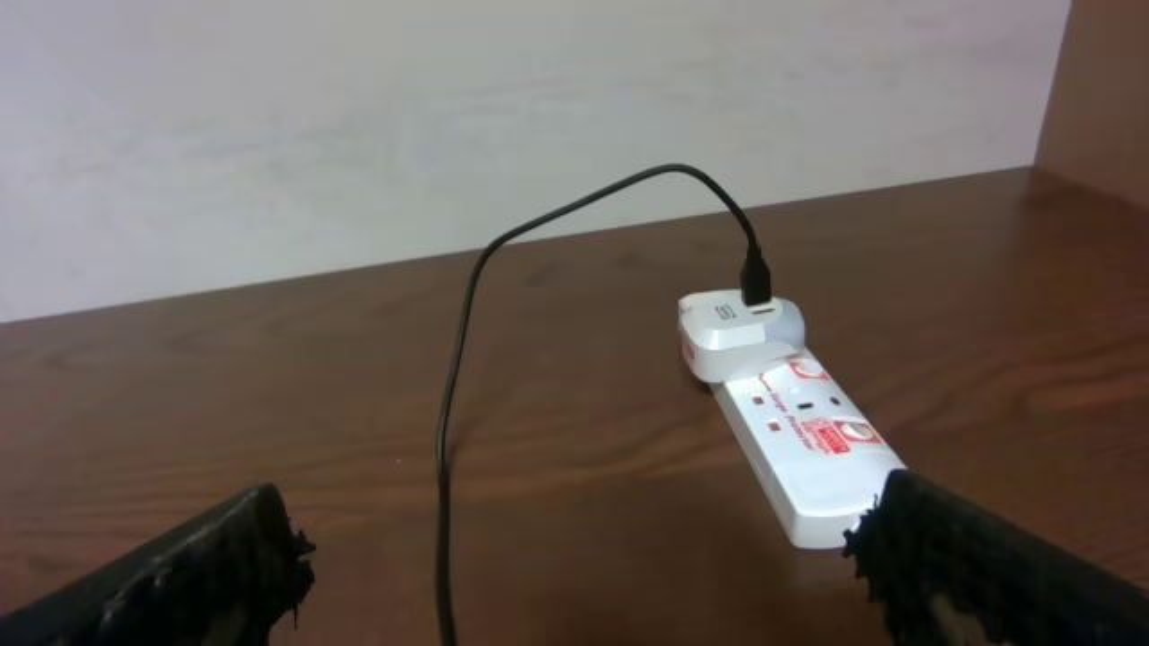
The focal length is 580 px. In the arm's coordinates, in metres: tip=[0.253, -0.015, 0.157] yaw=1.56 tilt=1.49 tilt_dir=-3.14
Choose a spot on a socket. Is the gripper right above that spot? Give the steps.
Socket: pixel (808, 431)
Going straight down, the gripper lands: below the image
Offset right in the image: about 0.103 m
Offset up in the image: about 0.167 m
Image right, in the arm's axes = (cos(yaw), sin(yaw)) = (cos(1.56), sin(1.56)) = (0.011, 1.000)
Image up, in the arm's axes = (-sin(yaw), cos(yaw)) = (-1.000, 0.011)
Move = offset right * image right + offset up * image up = 0.103 * (0.011, 1.000) + 0.167 * (-1.000, 0.011) = (-0.166, 0.105) m
Target = tip + move = (0.253, -0.015) + (-0.166, 0.105) = (0.087, 0.090) m
Length of the move = sqrt((-0.166)^2 + 0.105^2) = 0.196 m
Lined up (within 0.02 m)? 0.196 >= 0.02, so no
